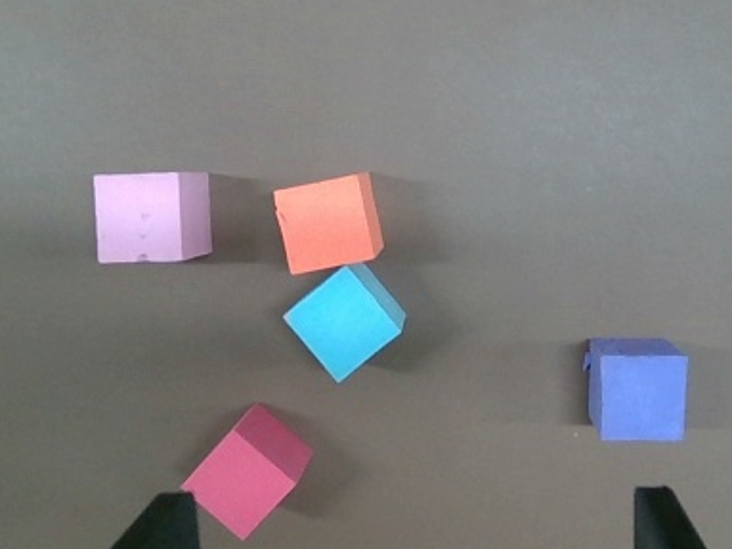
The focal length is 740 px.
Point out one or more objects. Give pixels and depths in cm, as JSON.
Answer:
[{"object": "red block", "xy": [247, 471], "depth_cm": 55.2}, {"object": "purple block", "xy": [639, 389], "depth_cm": 49.8}]

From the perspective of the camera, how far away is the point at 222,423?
612mm

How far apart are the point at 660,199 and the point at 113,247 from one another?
39.6cm

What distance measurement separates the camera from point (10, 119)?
60.0 centimetres

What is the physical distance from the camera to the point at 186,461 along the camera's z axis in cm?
62.1

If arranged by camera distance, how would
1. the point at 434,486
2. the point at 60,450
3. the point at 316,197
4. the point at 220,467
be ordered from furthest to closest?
the point at 60,450 > the point at 434,486 > the point at 220,467 > the point at 316,197

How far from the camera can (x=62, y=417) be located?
0.630 meters

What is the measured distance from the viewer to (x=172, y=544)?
14.5 centimetres

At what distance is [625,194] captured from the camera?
535mm

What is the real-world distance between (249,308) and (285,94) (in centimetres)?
16.7

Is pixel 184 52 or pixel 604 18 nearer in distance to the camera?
pixel 604 18

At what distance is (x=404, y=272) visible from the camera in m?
0.572

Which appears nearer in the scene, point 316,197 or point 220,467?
point 316,197

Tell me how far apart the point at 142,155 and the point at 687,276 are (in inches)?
16.80

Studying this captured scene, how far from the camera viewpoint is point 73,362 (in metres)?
0.622

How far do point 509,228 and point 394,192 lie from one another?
3.60 inches

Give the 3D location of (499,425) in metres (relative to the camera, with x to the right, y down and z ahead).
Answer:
(0.105, 0.118, 0.578)

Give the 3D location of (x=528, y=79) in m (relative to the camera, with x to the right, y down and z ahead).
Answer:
(0.121, -0.145, 0.534)
